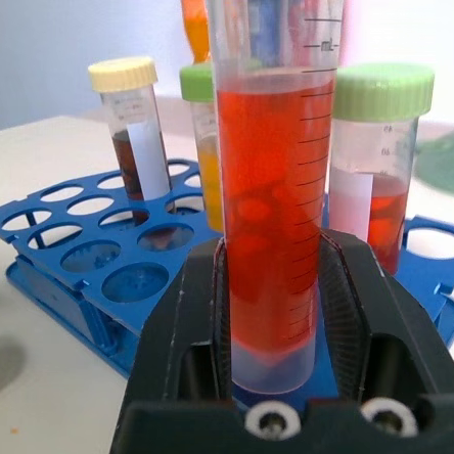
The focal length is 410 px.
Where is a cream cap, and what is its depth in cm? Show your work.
Pixel: (122, 74)
Opposite edges: (91, 79), (154, 69)
Size in the image = √((154 − 91)² + (79 − 69)²) = 64 px
True size ≈ 3.2 cm
Distance from the camera = focal length × true size ÷ size in the image = 410 × 3.2 ÷ 64 = 20.5 cm
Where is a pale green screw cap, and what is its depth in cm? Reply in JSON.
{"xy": [378, 92], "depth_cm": 11.8}
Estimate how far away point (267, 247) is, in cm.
9.5
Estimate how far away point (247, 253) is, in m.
0.098
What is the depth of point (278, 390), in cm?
11.9
